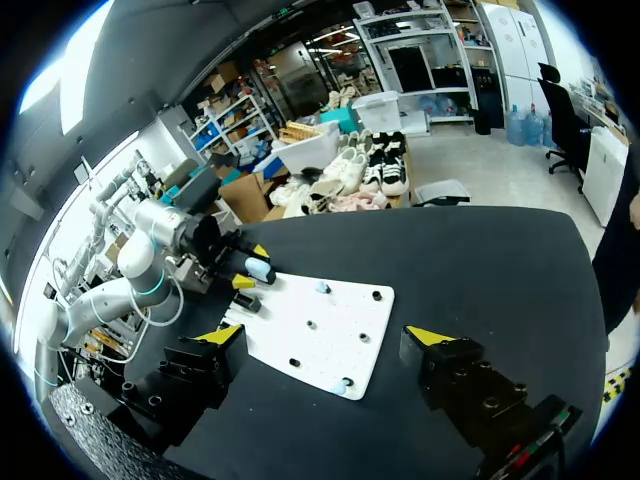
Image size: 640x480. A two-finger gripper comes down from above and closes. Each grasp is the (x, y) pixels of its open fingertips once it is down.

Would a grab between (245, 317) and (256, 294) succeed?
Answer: No

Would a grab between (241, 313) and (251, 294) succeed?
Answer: No

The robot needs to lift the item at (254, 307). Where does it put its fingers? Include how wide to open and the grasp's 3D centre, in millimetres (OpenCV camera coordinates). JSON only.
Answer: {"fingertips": [[254, 318], [264, 297]], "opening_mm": 41, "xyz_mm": [-113, 99, 345]}

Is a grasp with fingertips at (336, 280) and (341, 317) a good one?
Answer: No

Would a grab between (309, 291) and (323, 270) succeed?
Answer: No

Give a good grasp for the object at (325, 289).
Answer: [[317, 300], [330, 277]]

